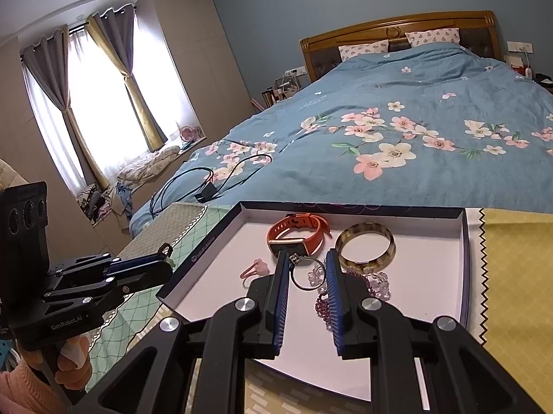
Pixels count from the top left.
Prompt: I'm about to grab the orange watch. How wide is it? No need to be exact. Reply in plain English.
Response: I'd say 3 inches.

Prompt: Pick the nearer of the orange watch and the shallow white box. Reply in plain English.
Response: The shallow white box is the nearer one.

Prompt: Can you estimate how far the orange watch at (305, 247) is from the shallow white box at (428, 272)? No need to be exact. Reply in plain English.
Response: Approximately 5 inches.

